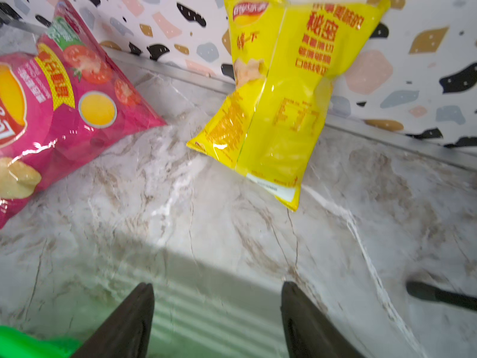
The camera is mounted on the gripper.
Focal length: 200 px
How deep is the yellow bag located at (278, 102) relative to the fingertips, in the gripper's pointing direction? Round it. 16 centimetres.
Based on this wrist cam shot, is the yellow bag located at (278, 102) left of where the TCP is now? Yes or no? No.
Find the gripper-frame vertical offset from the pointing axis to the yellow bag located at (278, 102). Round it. 6 centimetres up.
